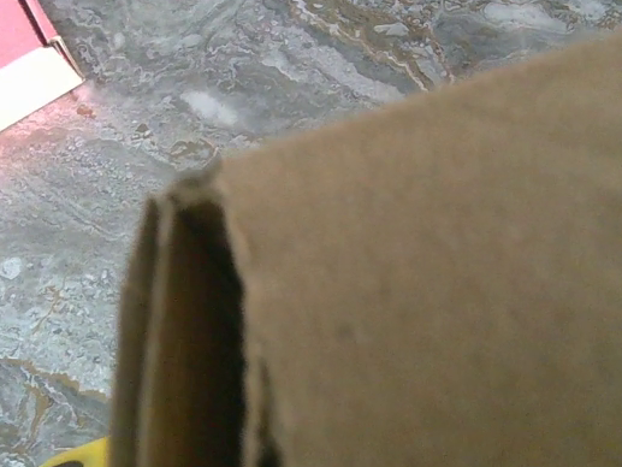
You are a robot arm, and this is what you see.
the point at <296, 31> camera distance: 0.238 metres
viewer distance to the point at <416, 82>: 0.218 metres
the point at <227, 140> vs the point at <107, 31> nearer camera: the point at <227, 140>
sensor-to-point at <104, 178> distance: 0.221 metres
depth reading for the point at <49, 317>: 0.200 metres
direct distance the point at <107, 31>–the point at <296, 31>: 0.103 metres
